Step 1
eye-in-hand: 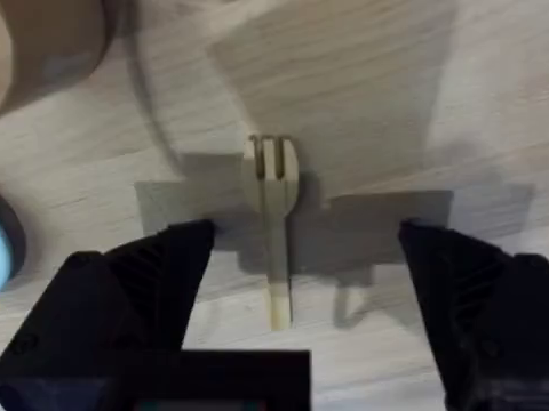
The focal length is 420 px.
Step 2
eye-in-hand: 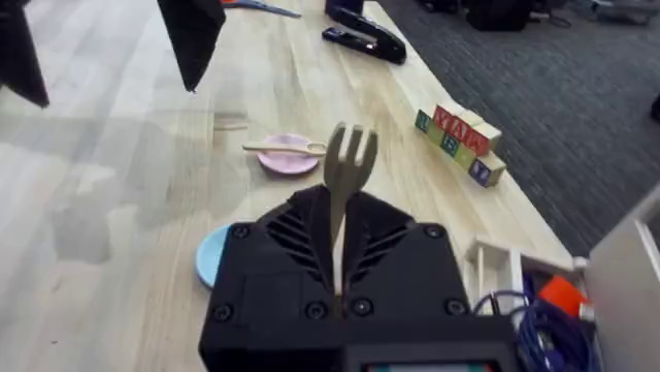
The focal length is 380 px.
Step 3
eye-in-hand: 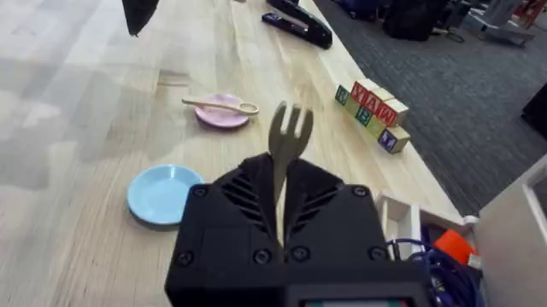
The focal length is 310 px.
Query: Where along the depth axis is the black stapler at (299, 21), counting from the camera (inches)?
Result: 28.8 inches
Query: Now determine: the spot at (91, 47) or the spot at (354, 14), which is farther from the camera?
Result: The spot at (354, 14)
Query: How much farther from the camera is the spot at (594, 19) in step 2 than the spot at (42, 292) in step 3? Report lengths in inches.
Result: 151.5 inches
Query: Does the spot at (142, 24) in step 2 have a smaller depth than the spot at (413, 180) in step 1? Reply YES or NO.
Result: NO
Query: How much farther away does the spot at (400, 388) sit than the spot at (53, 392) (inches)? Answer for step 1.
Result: 5.9 inches
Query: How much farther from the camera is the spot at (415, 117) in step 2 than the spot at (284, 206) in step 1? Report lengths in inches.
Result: 16.4 inches
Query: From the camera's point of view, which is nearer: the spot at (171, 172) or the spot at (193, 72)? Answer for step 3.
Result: The spot at (171, 172)
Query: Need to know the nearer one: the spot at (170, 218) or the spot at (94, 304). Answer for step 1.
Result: The spot at (94, 304)
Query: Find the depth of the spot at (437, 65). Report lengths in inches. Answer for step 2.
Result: 108.5 inches
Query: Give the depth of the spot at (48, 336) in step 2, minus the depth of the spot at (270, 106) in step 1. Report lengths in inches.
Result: 4.7 inches
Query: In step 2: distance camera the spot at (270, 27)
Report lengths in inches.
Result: 32.4 inches
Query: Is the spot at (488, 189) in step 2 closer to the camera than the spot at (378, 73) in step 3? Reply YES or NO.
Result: YES
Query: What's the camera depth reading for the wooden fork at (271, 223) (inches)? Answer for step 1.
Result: 8.0 inches
